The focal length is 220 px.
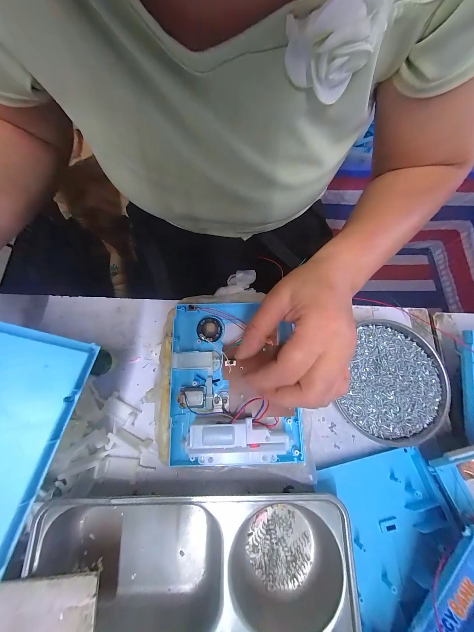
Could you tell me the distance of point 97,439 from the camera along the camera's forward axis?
232mm

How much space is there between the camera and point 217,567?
7.92 inches

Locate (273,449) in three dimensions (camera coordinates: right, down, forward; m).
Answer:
(0.035, 0.125, 0.209)

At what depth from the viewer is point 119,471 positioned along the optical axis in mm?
241

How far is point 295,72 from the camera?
14.8 cm

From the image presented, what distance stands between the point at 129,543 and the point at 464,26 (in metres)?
0.48

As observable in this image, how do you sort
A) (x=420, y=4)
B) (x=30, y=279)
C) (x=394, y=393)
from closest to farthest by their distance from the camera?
1. (x=420, y=4)
2. (x=394, y=393)
3. (x=30, y=279)

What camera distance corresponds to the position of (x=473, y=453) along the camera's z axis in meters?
0.21

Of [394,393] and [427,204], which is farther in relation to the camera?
[394,393]

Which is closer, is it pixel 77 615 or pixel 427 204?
pixel 77 615

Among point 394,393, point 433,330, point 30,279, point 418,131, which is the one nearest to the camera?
point 418,131

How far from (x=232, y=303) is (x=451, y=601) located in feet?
1.01

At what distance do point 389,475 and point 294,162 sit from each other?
13.35 inches

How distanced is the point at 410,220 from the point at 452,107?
0.09 metres

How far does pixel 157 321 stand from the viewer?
11.52 inches

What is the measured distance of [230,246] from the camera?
37.5 centimetres

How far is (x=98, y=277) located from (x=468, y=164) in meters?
0.96

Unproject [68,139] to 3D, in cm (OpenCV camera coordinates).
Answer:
(-23.4, -24.6, 30.9)

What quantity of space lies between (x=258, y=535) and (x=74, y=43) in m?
0.44

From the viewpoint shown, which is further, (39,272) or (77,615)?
(39,272)

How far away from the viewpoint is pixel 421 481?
0.24 metres

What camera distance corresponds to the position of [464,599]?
17.2cm

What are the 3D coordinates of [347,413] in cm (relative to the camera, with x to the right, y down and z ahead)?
(12.6, 11.1, 25.4)
